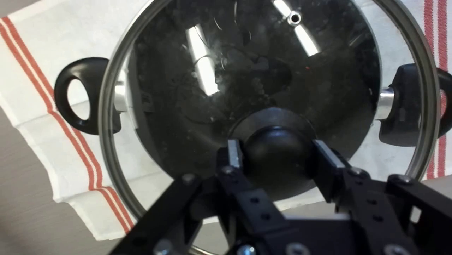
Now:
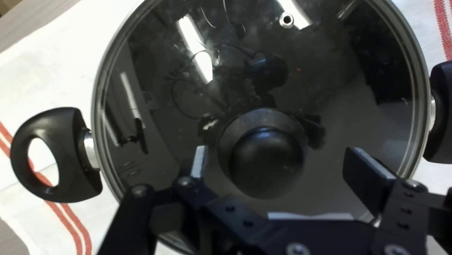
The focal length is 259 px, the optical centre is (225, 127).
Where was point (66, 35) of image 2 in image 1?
out of view
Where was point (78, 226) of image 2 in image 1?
[92, 160]
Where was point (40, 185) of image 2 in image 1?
[74, 117]
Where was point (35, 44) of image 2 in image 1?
out of view
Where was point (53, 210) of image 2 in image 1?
[72, 143]
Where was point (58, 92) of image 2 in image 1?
[88, 42]
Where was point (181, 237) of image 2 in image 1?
on the gripper
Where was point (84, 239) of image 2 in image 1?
[96, 171]
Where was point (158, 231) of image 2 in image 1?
on the gripper
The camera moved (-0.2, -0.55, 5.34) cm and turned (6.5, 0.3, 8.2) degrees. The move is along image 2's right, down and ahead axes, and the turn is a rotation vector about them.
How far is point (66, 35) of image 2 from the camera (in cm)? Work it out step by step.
Match in image 1: out of view, so can't triangulate
Estimated depth: about 28.4 cm
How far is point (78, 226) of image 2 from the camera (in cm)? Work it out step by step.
Match in image 1: (92, 160)
Lens distortion: small
With the camera's turn undone = (92, 160) rotated by (-6.5, -0.3, -8.2) degrees = (95, 210)
Parallax in x = 95 - 78 = 17 px
Pixels from centre = 95 - 225 = -130 px
Depth = (focal length * move right - pixels from centre * move ahead) / parallax = (259 * (-0.2) - (-130) * 5.34) / 17 = (-51.8 - (-694.2)) / 17 = 642.4 / 17 = 37.8 cm
